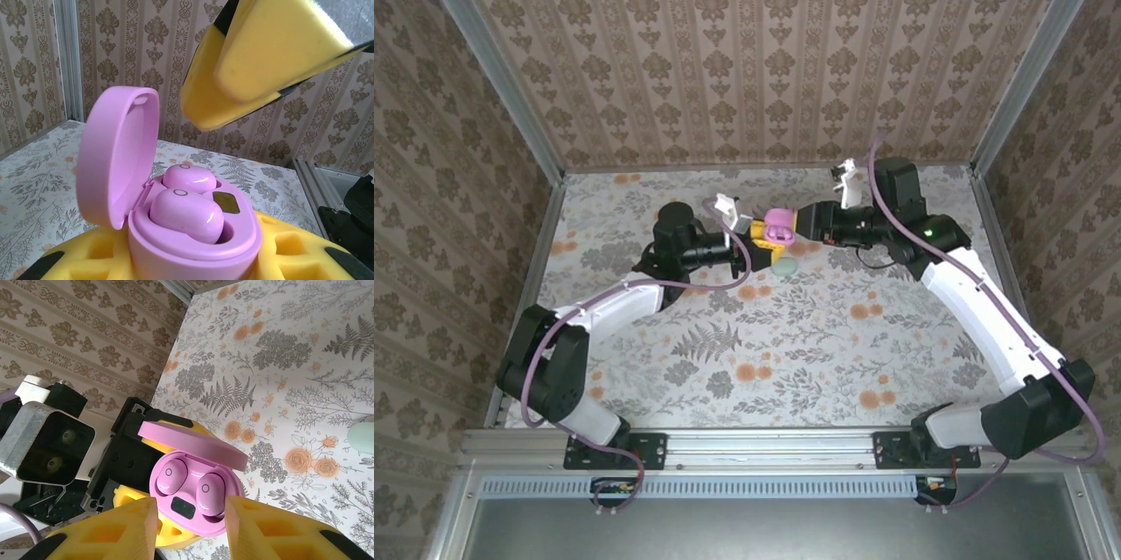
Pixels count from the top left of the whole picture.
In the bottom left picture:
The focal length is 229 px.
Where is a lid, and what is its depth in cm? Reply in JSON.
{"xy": [192, 440], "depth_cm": 9.7}
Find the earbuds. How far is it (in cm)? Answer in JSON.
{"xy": [173, 475], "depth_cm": 13.0}
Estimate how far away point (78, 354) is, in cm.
65.9
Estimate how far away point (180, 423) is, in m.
0.153
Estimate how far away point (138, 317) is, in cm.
73.8
